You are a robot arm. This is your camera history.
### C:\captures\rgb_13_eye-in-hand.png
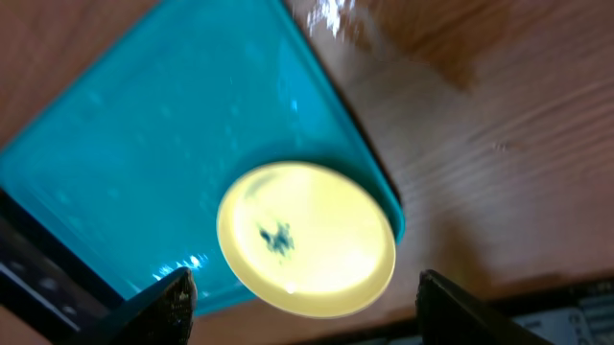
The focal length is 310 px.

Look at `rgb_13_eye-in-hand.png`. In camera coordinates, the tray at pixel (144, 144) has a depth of 33.1 centimetres.
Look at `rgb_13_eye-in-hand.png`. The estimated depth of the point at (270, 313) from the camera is 42.4 centimetres.
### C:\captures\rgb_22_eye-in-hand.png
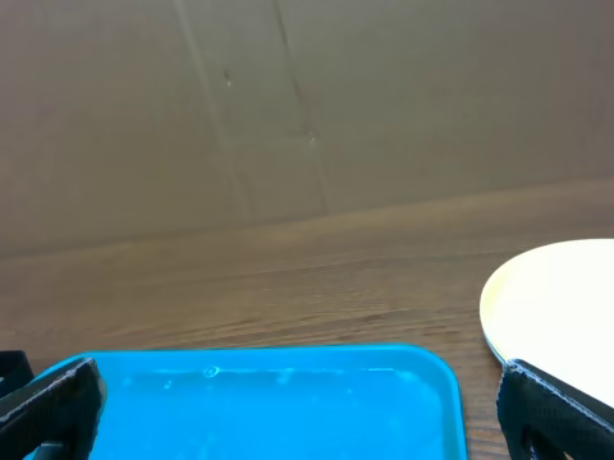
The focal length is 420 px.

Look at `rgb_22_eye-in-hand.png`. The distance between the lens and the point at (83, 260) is 74.6 centimetres.
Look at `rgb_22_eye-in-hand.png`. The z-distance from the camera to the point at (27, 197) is 80.2 centimetres.
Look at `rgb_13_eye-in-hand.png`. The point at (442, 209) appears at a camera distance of 30.0 centimetres.
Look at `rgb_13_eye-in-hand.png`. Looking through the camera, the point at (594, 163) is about 25.4 centimetres away.
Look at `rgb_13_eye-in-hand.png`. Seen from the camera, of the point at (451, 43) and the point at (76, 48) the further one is the point at (76, 48).
